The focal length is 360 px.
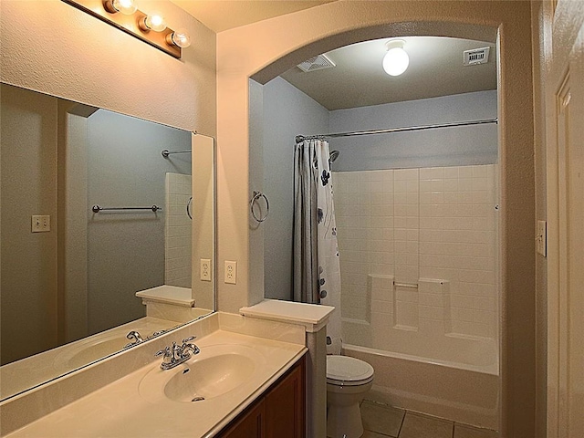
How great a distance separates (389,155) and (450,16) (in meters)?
2.11

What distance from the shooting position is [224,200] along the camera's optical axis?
1.90 meters

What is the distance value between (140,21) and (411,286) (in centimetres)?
294

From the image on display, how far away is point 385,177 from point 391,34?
1.96 m

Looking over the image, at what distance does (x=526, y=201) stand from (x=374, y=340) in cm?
242

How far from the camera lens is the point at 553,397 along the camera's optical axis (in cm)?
71

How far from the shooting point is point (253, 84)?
73.9 inches

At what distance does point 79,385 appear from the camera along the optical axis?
122 cm

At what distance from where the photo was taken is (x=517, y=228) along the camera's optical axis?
4.50 ft

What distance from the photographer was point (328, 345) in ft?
9.14

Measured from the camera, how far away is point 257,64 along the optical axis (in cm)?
181

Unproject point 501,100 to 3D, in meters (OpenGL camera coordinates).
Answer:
(0.81, 0.46, -1.40)

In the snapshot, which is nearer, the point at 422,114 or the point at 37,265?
the point at 37,265

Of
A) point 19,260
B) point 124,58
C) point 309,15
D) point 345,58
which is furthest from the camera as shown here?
point 345,58

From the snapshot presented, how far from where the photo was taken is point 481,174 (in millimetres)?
3109

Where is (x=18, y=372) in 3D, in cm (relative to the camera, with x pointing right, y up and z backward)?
(-82, -46, -108)

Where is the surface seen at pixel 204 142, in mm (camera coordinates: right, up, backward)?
(-449, 393, -1854)

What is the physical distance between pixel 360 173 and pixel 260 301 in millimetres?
2064

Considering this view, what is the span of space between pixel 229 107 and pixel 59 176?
3.01ft

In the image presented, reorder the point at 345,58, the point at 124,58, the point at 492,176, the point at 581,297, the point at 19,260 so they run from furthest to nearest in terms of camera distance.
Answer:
1. the point at 492,176
2. the point at 345,58
3. the point at 124,58
4. the point at 19,260
5. the point at 581,297

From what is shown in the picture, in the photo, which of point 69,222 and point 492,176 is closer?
point 69,222

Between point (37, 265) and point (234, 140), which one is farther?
point (234, 140)

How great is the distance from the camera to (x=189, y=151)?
177 cm
